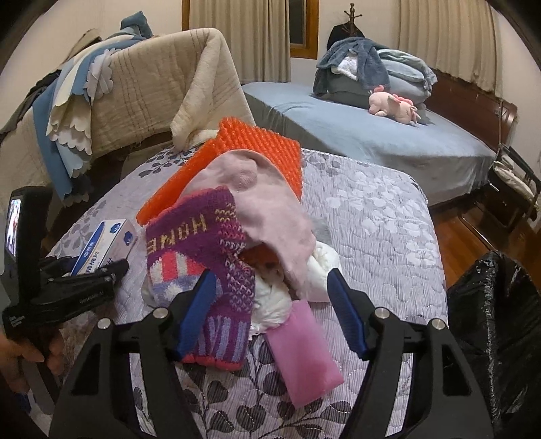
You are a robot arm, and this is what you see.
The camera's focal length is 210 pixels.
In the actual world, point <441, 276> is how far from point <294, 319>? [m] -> 0.192 metres
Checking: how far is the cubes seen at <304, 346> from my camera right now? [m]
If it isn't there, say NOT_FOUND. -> NOT_FOUND
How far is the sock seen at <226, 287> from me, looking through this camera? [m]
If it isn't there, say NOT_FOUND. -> 0.133 metres
